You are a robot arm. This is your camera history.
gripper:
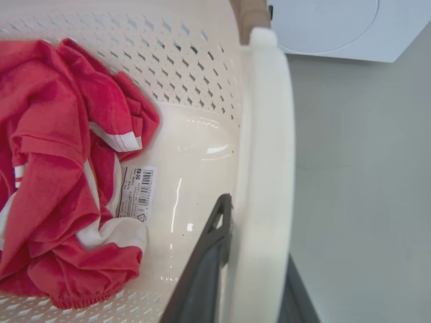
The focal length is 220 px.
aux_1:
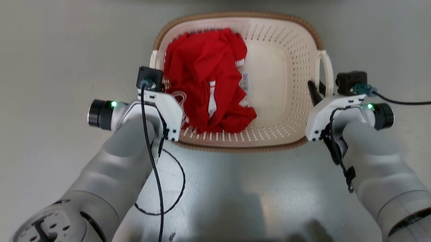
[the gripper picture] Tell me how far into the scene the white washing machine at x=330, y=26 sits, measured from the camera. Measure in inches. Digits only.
7.3
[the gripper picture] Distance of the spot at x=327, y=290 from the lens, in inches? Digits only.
6.9
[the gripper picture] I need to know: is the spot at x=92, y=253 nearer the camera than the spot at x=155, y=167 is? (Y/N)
Y
